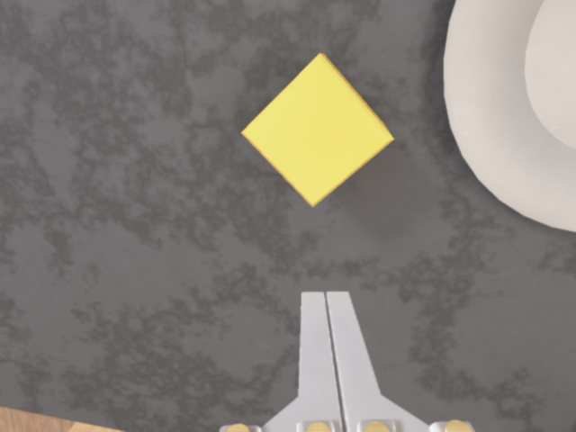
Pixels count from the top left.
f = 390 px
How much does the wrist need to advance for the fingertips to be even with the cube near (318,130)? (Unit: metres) 0.097 m.
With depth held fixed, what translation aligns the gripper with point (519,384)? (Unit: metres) 0.167 m to the right / 0.173 m down.
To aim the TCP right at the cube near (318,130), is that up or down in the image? Up.
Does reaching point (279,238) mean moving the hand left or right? Left.
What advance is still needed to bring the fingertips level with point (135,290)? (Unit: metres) 0.157 m.
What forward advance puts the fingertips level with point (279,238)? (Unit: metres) 0.147 m.
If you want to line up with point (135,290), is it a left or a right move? Left.
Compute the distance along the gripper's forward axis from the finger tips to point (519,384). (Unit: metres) 0.116 m.
